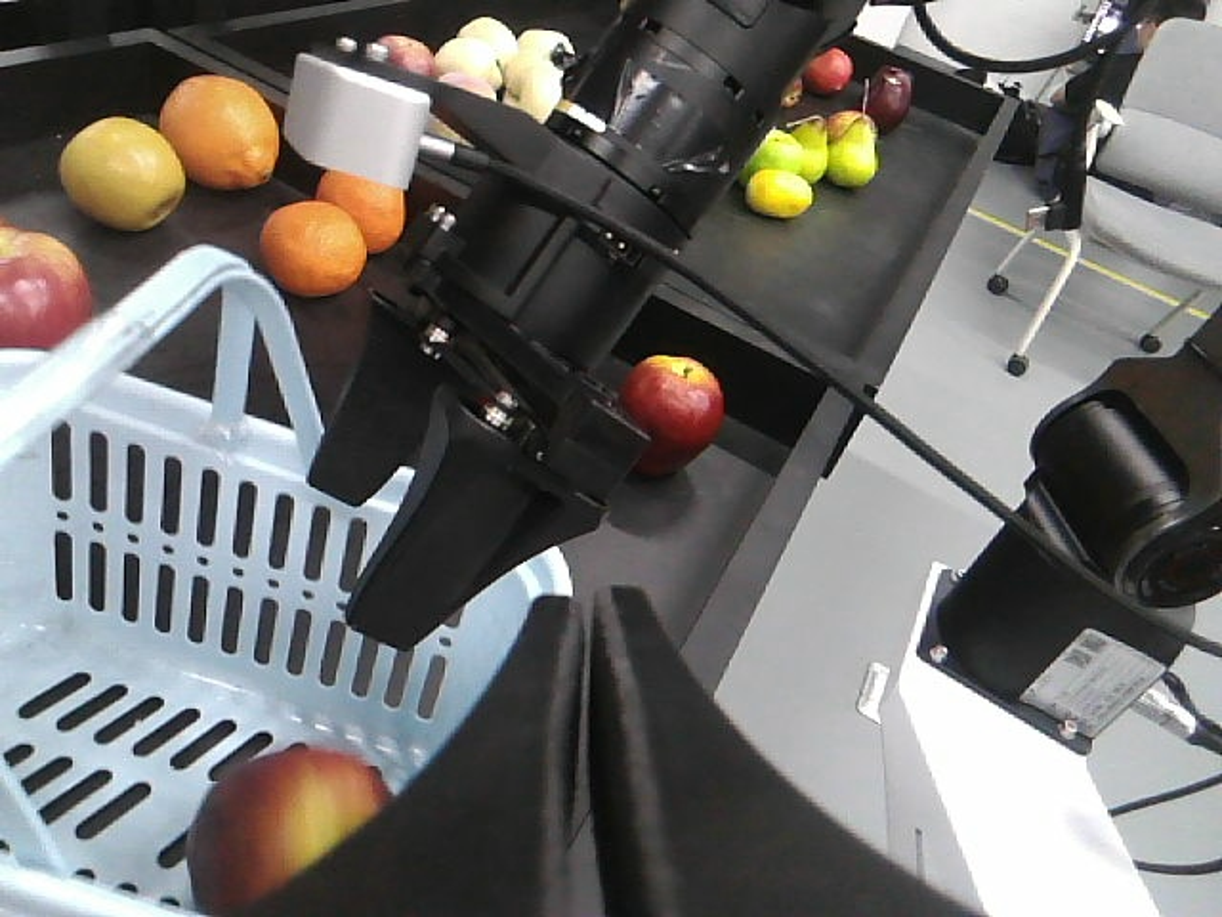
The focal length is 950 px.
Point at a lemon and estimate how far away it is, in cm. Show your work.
Location: (121, 170)
Edges: (85, 212), (160, 136)
Size in pixels = √((160 - 85)² + (212 - 136)²) = 107 px
Real size ≈ 7.9 cm
Distance from the camera = focal length · real size / size in pixels = 950 · 7.9 / 107 = 70.1 cm
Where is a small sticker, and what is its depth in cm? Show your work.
Location: (1093, 682)
Edges: (1062, 652), (1121, 712)
Size in pixels = √((1121 - 1062)² + (712 - 652)²) = 84 px
Real size ≈ 4.1 cm
Distance from the camera = focal length · real size / size in pixels = 950 · 4.1 / 84 = 46.4 cm
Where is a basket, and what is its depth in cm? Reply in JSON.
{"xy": [180, 644], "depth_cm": 47.1}
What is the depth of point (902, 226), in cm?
123.1
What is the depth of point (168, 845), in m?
0.419
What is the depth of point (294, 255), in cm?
70.3
